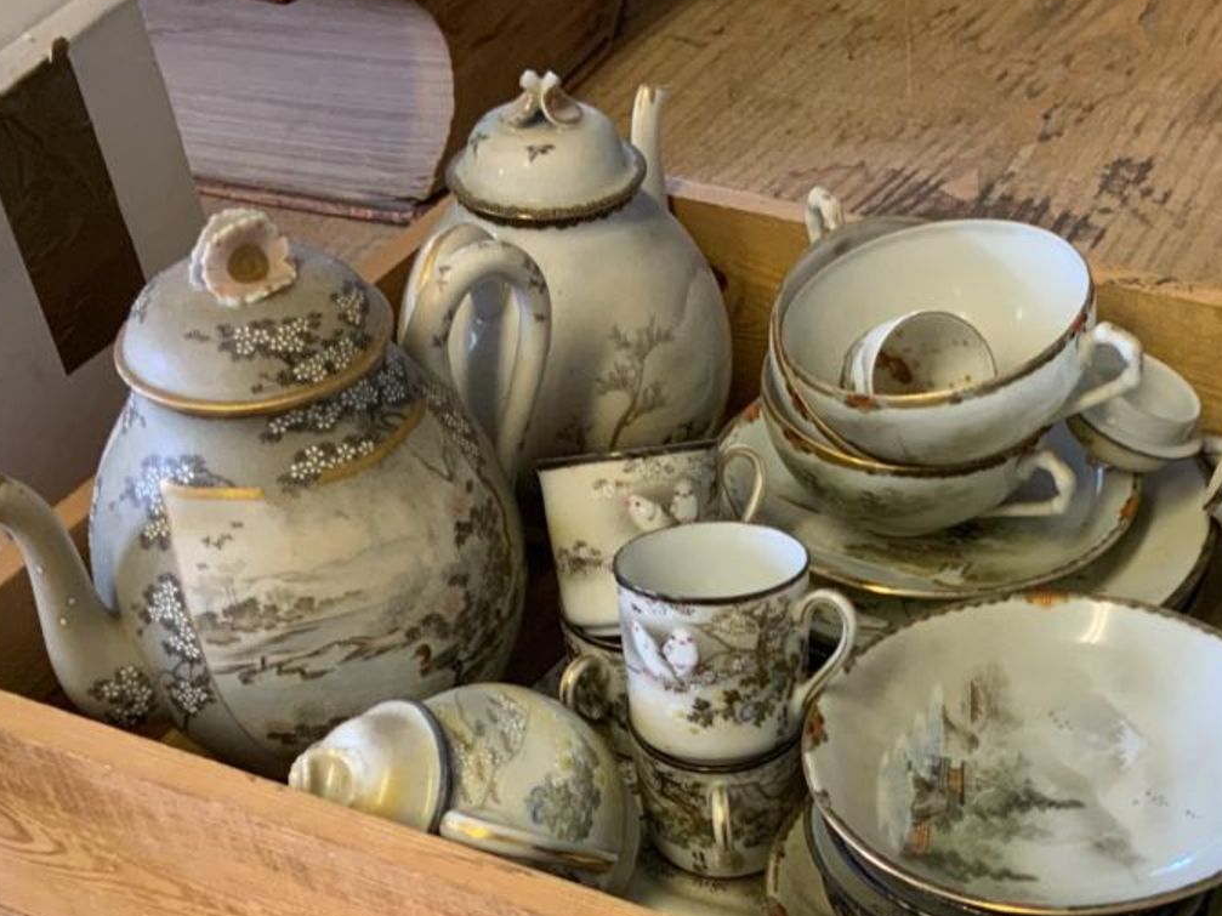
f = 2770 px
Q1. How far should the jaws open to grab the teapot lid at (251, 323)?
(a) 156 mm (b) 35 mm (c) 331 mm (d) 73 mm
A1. (d)

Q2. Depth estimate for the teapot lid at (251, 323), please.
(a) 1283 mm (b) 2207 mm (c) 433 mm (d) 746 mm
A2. (d)

